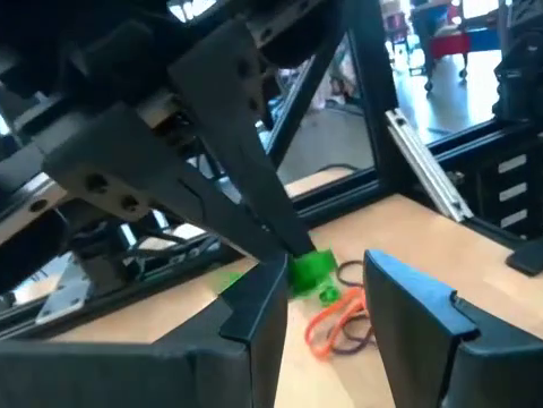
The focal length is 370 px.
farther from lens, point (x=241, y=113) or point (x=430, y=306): Point (x=241, y=113)
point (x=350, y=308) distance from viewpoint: 29cm
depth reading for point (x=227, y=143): 11cm
